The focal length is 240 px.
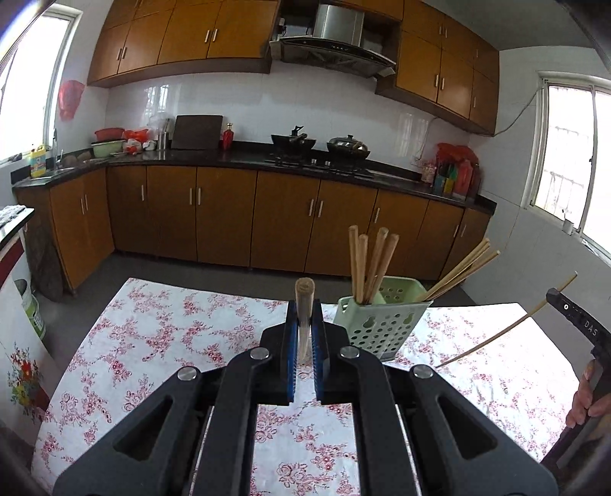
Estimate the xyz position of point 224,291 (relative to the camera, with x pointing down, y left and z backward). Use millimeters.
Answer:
(268, 494, -1375)

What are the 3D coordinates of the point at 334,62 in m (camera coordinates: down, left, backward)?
(-1.324, -0.210, -1.282)

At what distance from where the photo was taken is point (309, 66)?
1.441 m

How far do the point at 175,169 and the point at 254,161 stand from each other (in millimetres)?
483

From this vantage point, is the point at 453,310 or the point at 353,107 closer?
the point at 453,310

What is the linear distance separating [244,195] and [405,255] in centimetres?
118.5

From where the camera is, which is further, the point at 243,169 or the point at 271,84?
the point at 271,84

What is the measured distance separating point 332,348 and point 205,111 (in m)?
1.995

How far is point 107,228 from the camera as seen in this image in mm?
1266

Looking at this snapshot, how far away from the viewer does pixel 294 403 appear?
0.877ft

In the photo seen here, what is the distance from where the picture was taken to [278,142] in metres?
1.416

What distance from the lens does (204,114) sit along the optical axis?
1.537 meters

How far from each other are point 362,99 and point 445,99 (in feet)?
2.212

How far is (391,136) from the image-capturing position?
1.740 meters

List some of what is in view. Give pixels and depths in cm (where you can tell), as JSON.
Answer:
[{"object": "pale green perforated utensil holder", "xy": [382, 321], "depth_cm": 29.6}, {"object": "pot", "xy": [348, 147], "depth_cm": 142.2}, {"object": "wooden chopstick", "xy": [305, 305]}]

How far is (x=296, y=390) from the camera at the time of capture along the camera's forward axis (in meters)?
0.288

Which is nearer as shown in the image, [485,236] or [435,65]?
[435,65]

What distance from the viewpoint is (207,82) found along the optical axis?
1418 mm
